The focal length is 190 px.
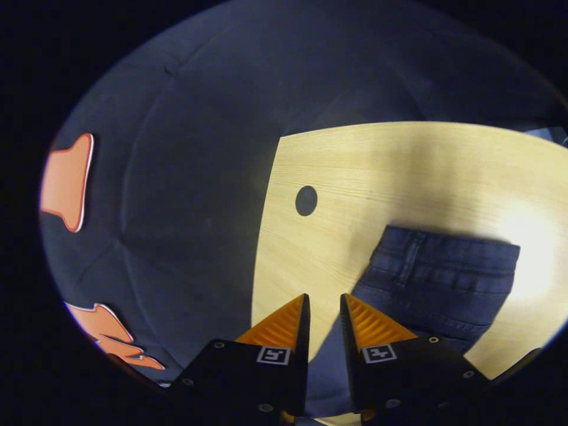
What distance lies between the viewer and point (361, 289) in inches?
7.96

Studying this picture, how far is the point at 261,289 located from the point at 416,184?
40.2 cm

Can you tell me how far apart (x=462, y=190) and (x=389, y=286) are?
154 millimetres

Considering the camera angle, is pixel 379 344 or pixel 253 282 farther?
pixel 253 282

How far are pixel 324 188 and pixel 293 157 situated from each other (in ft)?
0.394

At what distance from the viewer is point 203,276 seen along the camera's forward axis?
358mm

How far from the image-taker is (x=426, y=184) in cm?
17.4

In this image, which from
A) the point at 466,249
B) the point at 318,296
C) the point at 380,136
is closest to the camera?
the point at 466,249

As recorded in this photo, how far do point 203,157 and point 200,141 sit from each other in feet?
0.120

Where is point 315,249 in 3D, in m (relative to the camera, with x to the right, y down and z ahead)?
(0.050, 0.068, 0.304)

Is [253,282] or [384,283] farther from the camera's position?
[253,282]

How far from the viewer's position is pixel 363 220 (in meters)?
0.240

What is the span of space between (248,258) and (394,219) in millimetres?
335

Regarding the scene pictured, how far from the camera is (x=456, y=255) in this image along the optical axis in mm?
130

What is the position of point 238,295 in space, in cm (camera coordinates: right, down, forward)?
(-11.9, 22.5, 41.9)

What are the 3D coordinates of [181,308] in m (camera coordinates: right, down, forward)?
(-0.232, 0.224, 0.316)

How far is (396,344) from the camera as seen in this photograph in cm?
5.6

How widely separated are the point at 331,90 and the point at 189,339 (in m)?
0.791

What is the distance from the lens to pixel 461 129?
13.1cm

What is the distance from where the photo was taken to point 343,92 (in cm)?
39.5

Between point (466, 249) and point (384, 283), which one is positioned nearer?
point (466, 249)

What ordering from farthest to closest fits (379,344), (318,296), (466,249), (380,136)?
(318,296) → (380,136) → (466,249) → (379,344)

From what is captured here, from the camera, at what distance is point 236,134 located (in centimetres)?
35.9
